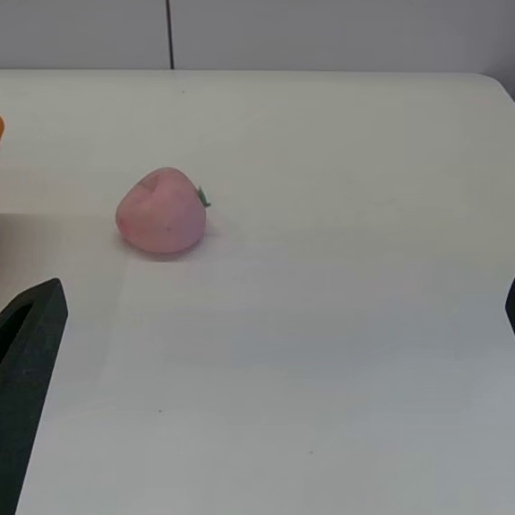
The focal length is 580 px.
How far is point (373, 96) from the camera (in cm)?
62.8
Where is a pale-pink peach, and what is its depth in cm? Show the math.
Position in the image: (161, 213)
Opposite edges: (131, 244), (195, 188)
Size in pixels = √((195 - 131)² + (244 - 188)²) = 85 px
Real size ≈ 6.1 cm
Distance from the camera = focal length · real size / size in pixels = 580 · 6.1 / 85 = 41.6 cm
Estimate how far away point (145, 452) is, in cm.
29.3
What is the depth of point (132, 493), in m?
0.28
